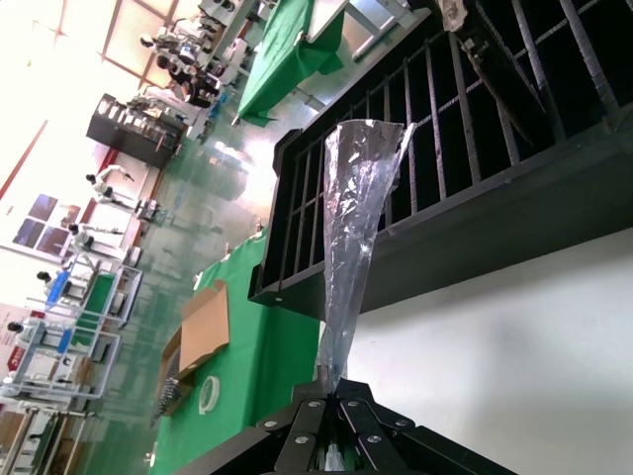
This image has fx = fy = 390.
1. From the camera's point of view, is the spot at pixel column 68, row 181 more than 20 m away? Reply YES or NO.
NO.
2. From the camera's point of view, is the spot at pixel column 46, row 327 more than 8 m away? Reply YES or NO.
NO.
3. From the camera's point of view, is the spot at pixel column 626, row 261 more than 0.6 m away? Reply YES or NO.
NO.
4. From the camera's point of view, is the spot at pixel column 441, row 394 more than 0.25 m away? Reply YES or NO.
YES.
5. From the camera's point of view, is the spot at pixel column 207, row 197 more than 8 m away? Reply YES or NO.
NO.
